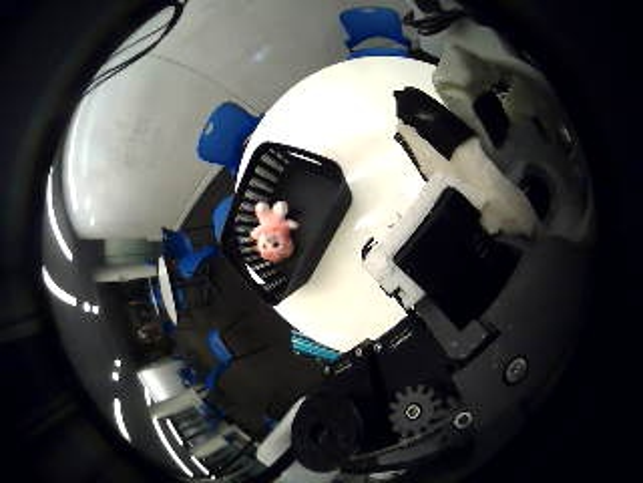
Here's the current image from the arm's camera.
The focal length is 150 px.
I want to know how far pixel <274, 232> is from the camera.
~415 mm

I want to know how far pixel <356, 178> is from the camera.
~386 mm

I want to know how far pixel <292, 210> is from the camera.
~469 mm

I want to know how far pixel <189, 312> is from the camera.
~2740 mm

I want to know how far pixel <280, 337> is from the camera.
~1517 mm

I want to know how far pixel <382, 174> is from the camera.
~355 mm

